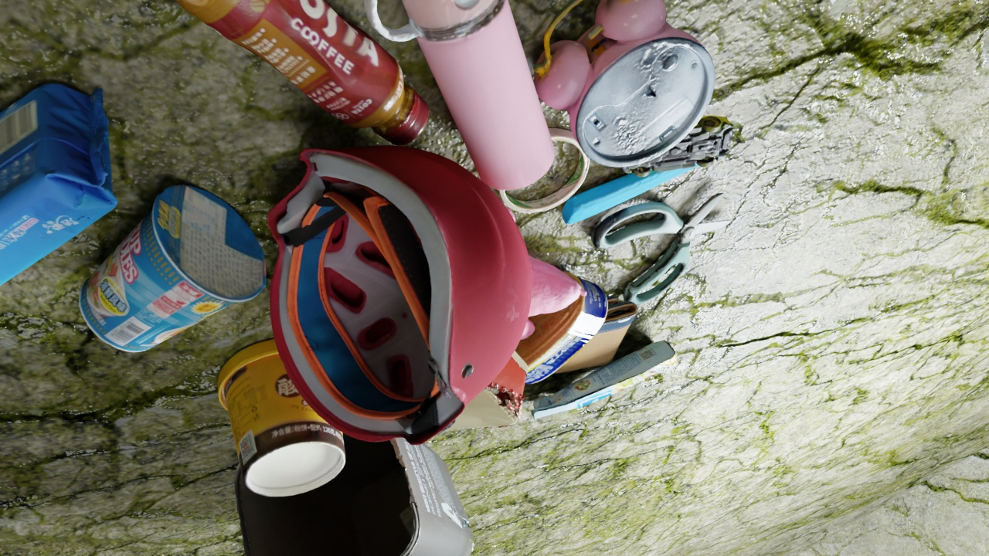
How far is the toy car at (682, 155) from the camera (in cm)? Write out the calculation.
Edge pixels: (637, 175), (726, 117)
Real size parallel to the image plane: about 9.7 cm
Size in the image = sqrt((726 - 637)^2 + (175 - 117)^2) = 106 px
Focal length: about 710 px
Depth = focal length * real size / size in the image = 710 * 9.7 / 106 = 65.0 cm
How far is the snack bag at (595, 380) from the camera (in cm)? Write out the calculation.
Edge pixels: (532, 416), (673, 350)
Real size parallel to the image plane: about 19.7 cm
Size in the image = sqrt((673 - 532)^2 + (416 - 350)^2) = 156 px
Depth = focal length * real size / size in the image = 710 * 19.7 / 156 = 89.7 cm
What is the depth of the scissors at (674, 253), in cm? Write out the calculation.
Edge pixels: (607, 248), (718, 194)
Real size parallel to the image plane: about 13.2 cm
Size in the image = sqrt((718 - 607)^2 + (248 - 194)^2) = 123 px
Depth = focal length * real size / size in the image = 710 * 13.2 / 123 = 76.2 cm
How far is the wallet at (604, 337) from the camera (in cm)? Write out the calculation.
Edge pixels: (556, 372), (637, 306)
Real size parallel to the image plane: about 12.3 cm
Size in the image = sqrt((637 - 556)^2 + (372 - 306)^2) = 104 px
Depth = focal length * real size / size in the image = 710 * 12.3 / 104 = 84.0 cm
